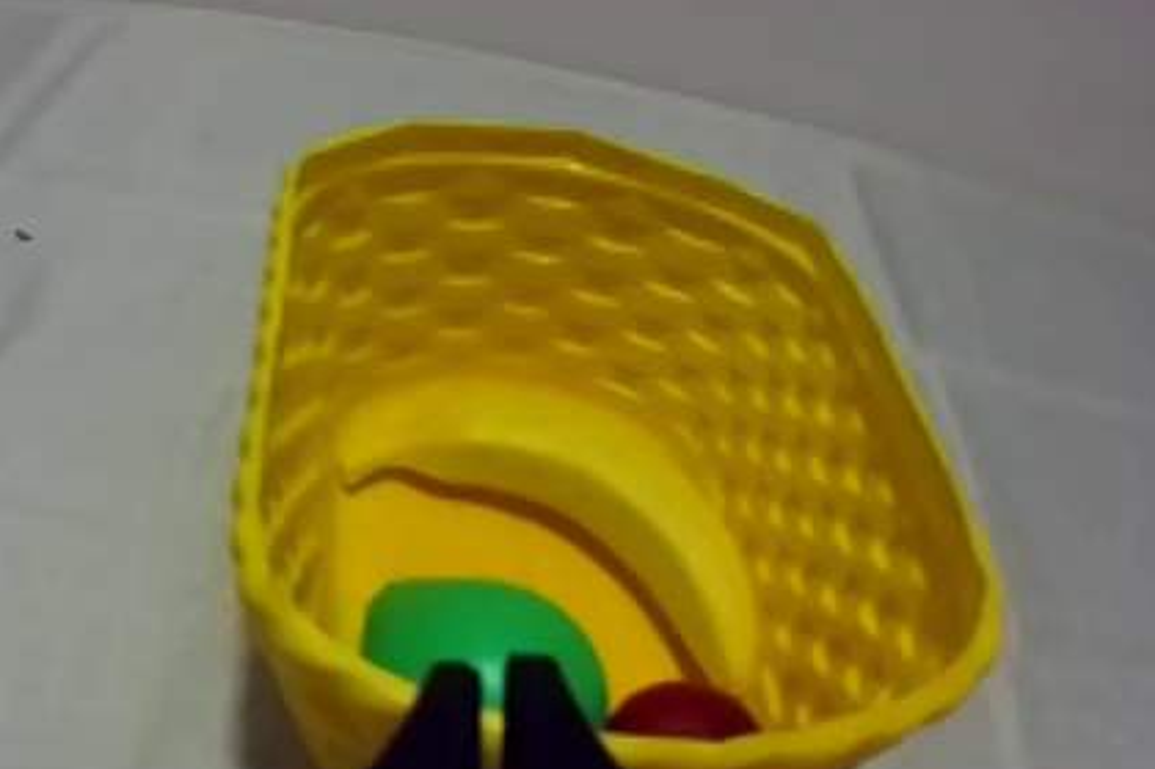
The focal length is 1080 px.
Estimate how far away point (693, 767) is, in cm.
18.7
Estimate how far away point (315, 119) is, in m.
0.51
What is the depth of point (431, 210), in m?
0.34
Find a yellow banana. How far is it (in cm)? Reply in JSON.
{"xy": [585, 480], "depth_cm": 35.9}
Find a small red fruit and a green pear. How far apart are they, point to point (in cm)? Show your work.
Small red fruit: at (682, 712), depth ≈ 27.3 cm
Green pear: at (467, 629), depth ≈ 26.5 cm
Difference in the image plane ≈ 6.0 cm
Depth difference = 27.3 − 26.5 = 0.8 cm
Total distance = √(difference in the image plane² + depth difference²) = √(6.0² + 0.8²) = 6.1 cm
